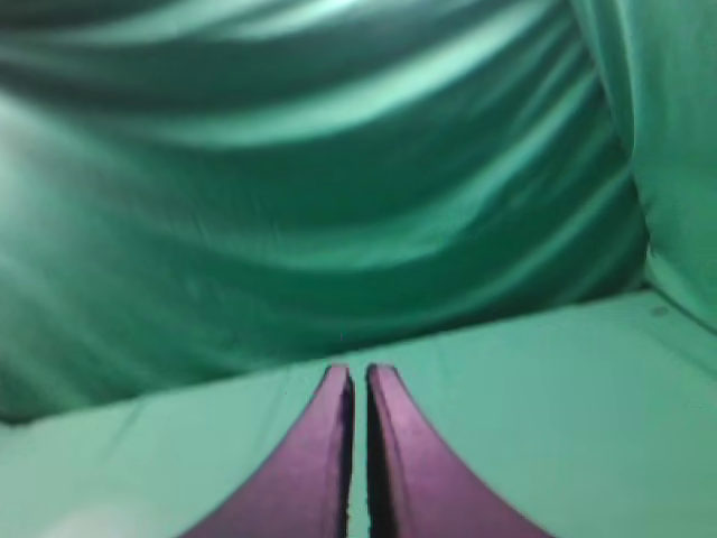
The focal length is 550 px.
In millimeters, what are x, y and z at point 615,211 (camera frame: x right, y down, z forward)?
(322, -48, 701)

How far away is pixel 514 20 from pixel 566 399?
40.9 centimetres

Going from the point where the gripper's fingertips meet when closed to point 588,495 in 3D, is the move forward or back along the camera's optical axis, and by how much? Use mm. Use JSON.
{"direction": "forward", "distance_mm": 327}

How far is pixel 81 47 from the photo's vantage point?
650mm

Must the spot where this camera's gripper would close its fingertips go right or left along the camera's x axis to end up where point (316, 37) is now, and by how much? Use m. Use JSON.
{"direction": "left", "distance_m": 0.049}

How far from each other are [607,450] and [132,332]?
0.659 m

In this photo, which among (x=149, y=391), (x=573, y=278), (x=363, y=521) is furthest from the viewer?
(x=149, y=391)

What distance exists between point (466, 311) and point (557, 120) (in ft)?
0.925

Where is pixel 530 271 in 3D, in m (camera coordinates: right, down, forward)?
(0.229, 0.031, 0.745)

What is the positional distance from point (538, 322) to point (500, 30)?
0.362m

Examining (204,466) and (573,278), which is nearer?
(204,466)

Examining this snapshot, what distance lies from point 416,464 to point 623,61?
64.3cm

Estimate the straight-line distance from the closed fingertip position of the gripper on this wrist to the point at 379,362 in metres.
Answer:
0.644

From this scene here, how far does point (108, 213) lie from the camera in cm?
73.9

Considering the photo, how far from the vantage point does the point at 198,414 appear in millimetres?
776

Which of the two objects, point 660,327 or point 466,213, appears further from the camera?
point 466,213

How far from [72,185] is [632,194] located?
0.717 meters

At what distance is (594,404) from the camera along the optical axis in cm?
54.6

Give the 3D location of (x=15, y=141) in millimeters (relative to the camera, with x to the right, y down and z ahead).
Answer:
(-440, -136, 705)

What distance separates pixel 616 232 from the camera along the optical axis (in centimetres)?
71.3

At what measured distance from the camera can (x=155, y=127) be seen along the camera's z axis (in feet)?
2.238

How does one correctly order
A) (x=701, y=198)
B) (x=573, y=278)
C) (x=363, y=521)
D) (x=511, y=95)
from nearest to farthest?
(x=363, y=521)
(x=701, y=198)
(x=511, y=95)
(x=573, y=278)

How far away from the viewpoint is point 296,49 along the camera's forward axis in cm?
62.8

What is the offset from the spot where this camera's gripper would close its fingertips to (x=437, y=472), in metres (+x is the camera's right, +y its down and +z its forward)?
(0.012, 0.005, -0.045)

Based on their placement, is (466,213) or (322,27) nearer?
(322,27)

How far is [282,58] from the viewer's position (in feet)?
2.078

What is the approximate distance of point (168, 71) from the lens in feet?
2.140
